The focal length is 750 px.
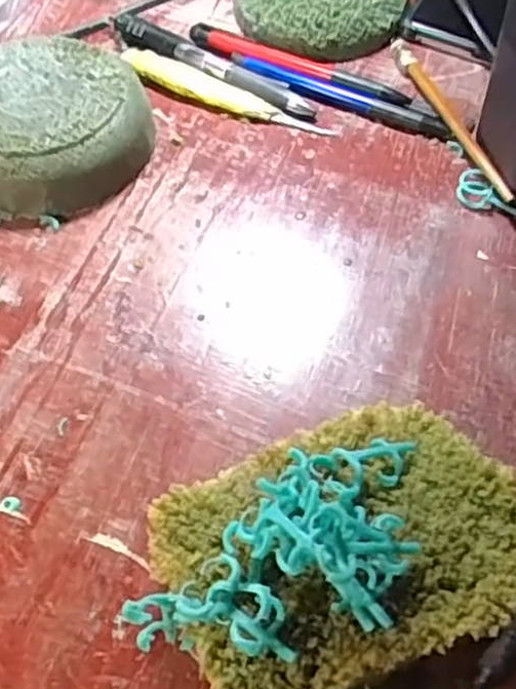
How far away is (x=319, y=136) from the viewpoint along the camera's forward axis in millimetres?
423

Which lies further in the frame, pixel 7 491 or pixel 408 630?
pixel 7 491

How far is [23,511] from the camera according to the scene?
316 millimetres

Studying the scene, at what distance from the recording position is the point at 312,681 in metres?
0.240

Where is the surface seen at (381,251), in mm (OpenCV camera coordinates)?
(63, -47, 378)

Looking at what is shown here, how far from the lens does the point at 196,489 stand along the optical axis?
11.19 inches

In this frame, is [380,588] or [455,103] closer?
[380,588]

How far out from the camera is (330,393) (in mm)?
336

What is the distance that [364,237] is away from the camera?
0.383m

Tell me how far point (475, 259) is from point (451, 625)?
0.635 feet

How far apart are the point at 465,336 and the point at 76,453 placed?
0.602 ft

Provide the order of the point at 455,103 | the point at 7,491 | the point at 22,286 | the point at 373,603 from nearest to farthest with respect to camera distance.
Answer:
the point at 373,603 < the point at 7,491 < the point at 22,286 < the point at 455,103

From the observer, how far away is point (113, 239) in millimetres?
391

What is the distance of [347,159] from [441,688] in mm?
271

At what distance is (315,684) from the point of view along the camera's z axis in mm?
239

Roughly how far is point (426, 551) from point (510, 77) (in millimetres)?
228

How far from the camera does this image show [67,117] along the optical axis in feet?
1.280

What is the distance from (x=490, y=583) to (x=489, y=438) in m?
0.083

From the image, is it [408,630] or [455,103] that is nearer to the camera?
[408,630]

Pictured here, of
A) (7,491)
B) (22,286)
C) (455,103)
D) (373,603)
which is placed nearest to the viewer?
(373,603)

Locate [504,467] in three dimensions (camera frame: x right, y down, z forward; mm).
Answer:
(95, 48, 283)

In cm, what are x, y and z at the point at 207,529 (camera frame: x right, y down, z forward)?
(-1.8, 6.7, 27.1)

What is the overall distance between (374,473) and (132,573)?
0.343 ft
